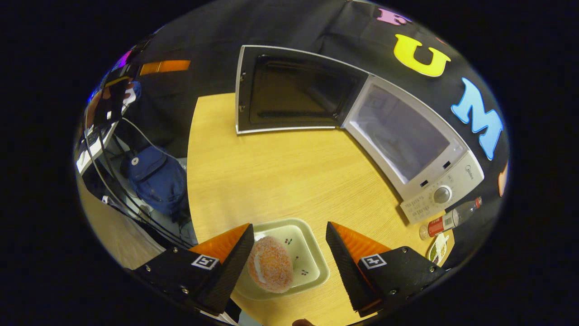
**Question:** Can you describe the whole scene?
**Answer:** Two black and orange gripper fingers reach over a light wooden table, where a pale tray holds a rounded pinkish-orange item. A white microwave stands behind it with its door open, and a bottle lies to the right. Large colourful letters decorate the dark background, and a blue bag is off to the left.

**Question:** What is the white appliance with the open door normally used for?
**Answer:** Heating food

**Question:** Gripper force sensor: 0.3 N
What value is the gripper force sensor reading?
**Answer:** The gripper force sensor reads 0.3 N.

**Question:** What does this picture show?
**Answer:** A wide-angle view from a gripper shows a wooden table with an open appliance and a pale tray holding a rounded item.

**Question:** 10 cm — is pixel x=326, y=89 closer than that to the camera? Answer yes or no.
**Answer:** no

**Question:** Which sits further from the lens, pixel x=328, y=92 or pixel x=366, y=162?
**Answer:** pixel x=366, y=162

